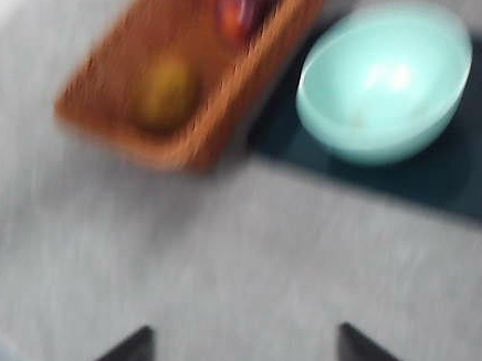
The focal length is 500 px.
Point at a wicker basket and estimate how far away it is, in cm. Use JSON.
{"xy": [169, 18], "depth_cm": 54.5}
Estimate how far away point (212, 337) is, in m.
0.38
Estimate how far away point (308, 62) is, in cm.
39.4
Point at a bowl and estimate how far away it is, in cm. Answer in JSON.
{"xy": [385, 74], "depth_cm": 41.7}
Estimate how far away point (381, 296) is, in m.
0.34
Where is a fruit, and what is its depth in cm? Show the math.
Position in the image: (166, 89)
Edge pixels: (134, 90), (198, 93)
Apparent size = √((198 - 134)² + (93 - 90)²) = 64 px
Actual size ≈ 6.0 cm
Depth = focal length × actual size / apparent size = 500 × 6.0 / 64 = 46.9 cm
